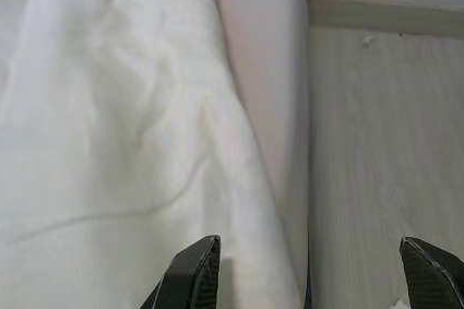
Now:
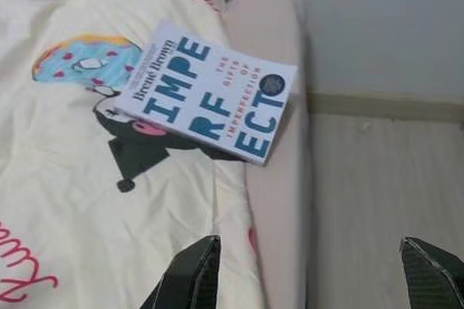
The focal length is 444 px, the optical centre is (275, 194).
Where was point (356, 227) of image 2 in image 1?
[363, 146]
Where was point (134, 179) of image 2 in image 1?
out of view
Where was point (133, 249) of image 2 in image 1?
out of view
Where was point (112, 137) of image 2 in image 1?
out of view
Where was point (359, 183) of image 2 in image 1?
[364, 99]
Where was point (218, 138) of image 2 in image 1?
out of view
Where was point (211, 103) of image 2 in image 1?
out of view
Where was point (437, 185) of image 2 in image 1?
[459, 102]
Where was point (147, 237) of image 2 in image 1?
out of view
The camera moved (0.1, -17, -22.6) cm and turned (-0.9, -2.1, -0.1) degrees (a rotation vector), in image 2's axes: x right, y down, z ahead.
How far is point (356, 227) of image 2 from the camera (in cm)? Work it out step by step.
Match in image 1: (363, 146)
Lens distortion: small
With the camera's turn undone = (363, 146) rotated by (0.9, 2.1, 0.1) degrees = (380, 139)
Shift in y = 139 - 227 = -88 px
Pixels from centre = 139 - 194 = -55 px
Depth = (focal length × move down - pixels from centre × move ahead) / shift = (444 × (-17) - (-55) × (-22.6)) / (-88) = (-7548 - 1243) / (-88) = -8791 / (-88) = 99.9 cm
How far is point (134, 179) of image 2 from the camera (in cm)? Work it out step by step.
Match in image 1: out of view, so can't triangulate
Depth ≈ 46.2 cm
